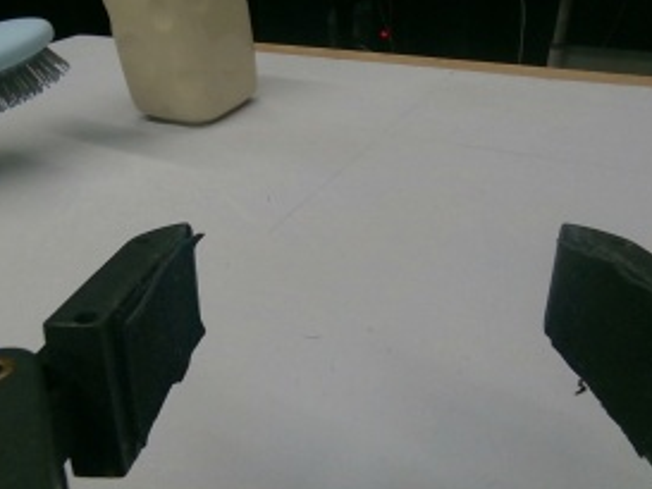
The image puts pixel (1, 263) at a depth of 253mm.
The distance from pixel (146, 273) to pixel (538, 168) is 268mm.
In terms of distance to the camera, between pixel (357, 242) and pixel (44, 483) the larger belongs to pixel (357, 242).
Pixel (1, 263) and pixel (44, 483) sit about 244mm from each other.
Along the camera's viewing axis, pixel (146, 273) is 79mm out.
